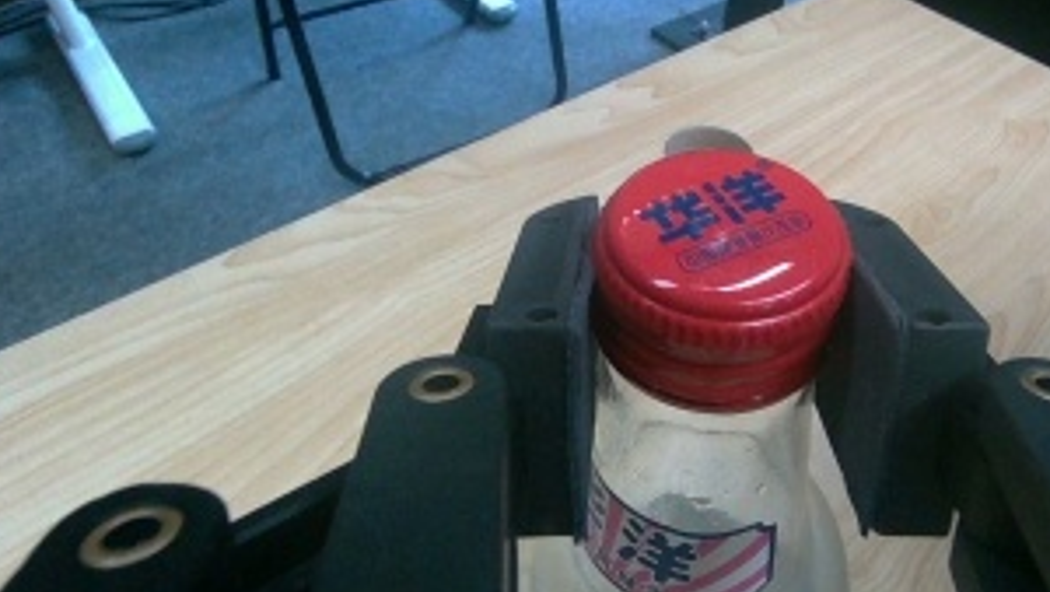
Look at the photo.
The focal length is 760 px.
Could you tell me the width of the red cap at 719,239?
2.9 cm
